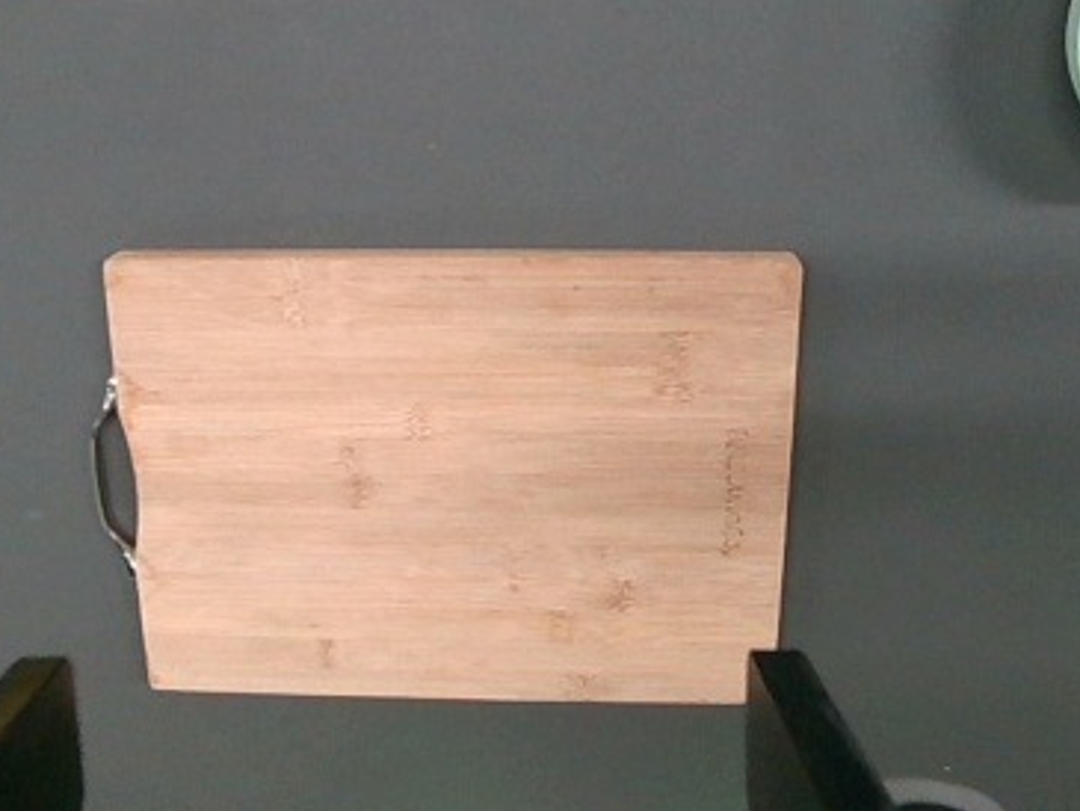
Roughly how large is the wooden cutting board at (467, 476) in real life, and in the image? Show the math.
True span ≈ 32.6 cm
Edge pixels: (137, 476), (788, 476)
Span in the image = 788 - 137 = 651 px
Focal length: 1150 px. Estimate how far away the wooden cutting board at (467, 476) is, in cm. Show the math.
Depth = focal length × true span / span in the image = 1150 × 32.6 / 651 = 57.6 cm
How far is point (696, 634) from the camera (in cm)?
58.8
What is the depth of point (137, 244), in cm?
56.1
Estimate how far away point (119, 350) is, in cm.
56.4
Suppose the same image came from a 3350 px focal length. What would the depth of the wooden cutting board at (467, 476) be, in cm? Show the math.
Depth = focal length × true span / span in the image = 3350 × 32.6 / 651 = 167.8 cm
